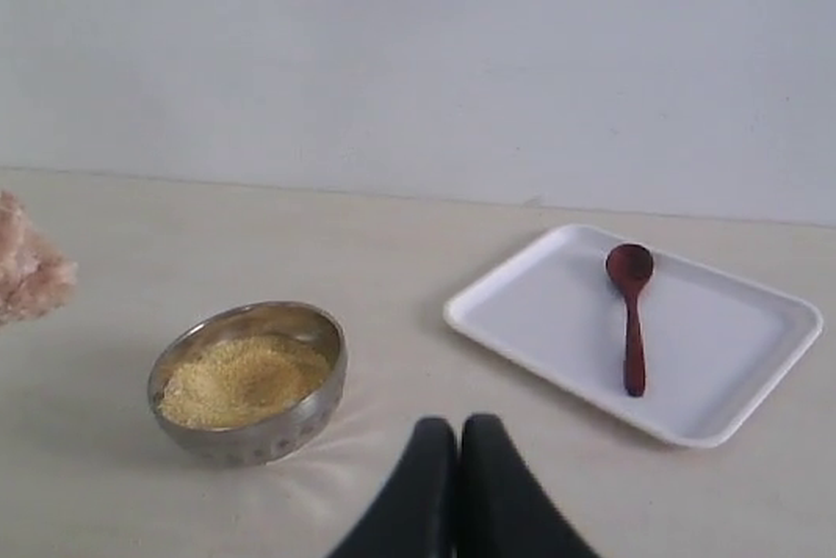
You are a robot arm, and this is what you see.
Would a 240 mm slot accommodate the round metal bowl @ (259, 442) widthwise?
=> yes
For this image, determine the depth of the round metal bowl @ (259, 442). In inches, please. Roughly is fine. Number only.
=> 20
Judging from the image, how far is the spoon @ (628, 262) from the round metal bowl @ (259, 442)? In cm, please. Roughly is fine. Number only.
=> 36
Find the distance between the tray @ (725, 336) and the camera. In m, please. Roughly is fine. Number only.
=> 0.62
